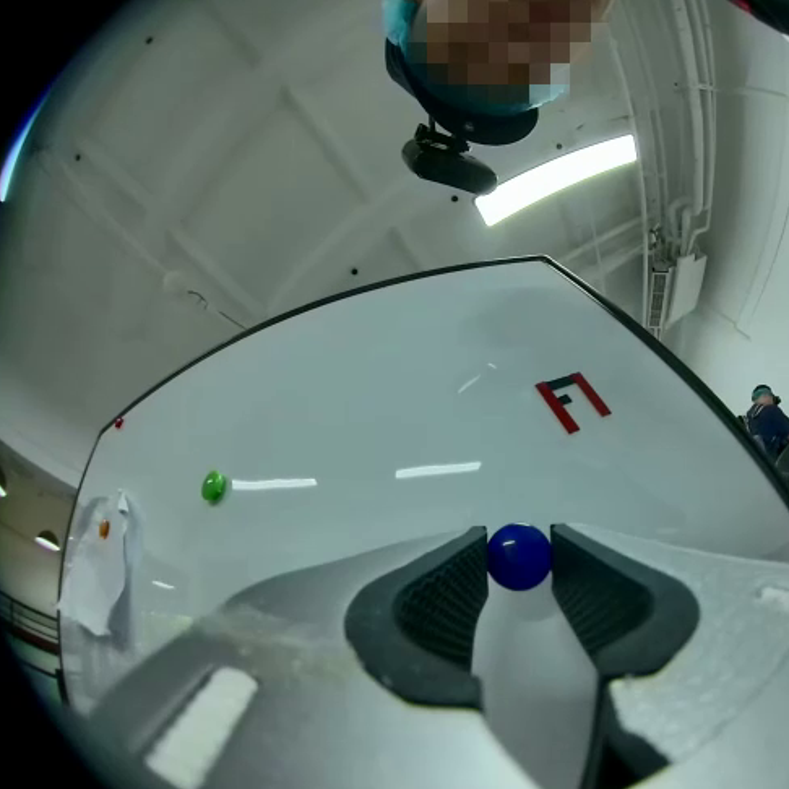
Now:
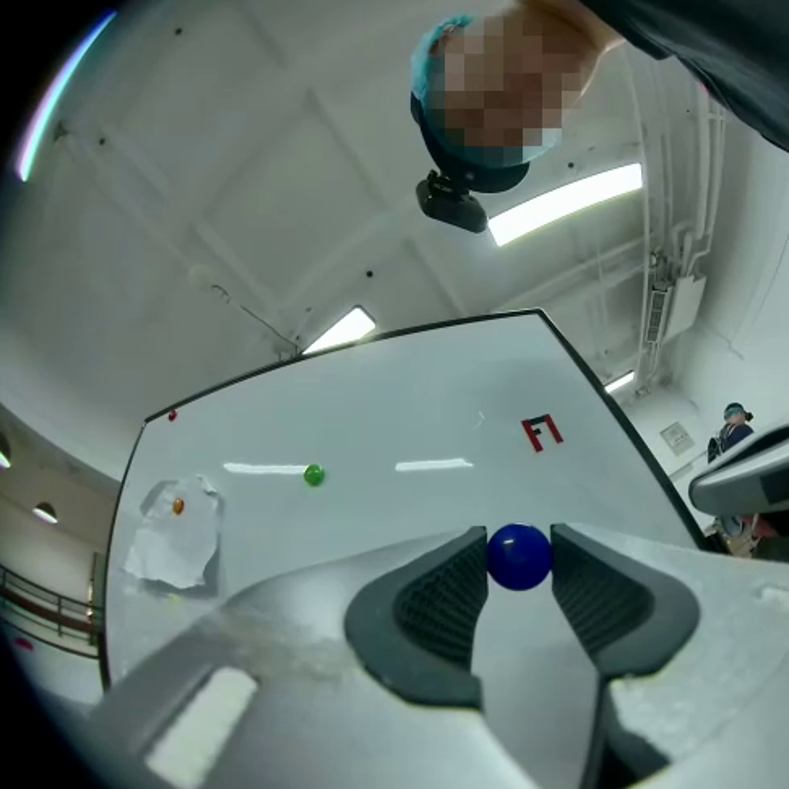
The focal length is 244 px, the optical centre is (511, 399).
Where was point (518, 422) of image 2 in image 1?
[533, 387]
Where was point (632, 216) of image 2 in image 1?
[627, 196]
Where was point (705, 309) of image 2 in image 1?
[707, 290]
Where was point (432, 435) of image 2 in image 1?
[382, 417]
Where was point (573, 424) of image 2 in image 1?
[622, 387]
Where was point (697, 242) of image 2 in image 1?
[696, 219]
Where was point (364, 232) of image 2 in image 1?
[346, 227]
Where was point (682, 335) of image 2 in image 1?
[685, 319]
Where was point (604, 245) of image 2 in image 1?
[599, 228]
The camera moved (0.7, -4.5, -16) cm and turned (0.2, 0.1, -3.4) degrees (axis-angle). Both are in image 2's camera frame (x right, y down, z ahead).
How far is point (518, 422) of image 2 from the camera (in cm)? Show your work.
In image 1: (533, 387)
Lens distortion: small
With the camera's turn undone = (533, 387) rotated by (-0.2, -0.1, 3.4) degrees = (533, 389)
Disparity in y = 389 − 422 = -33 px
Pixels from centre = 389 − 399 = -10 px
Depth = (focal length × move down − pixels from centre × move ahead) ÷ disparity = (244 × (-4.5) − (-10) × (-16)) ÷ (-33) = (-1098 − 160) ÷ (-33) = -1258 ÷ (-33) = 38.1 cm
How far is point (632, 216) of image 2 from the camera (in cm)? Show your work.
In image 1: (627, 196)
Lens distortion: too large to triangulate
Depth ≈ 230.1 cm
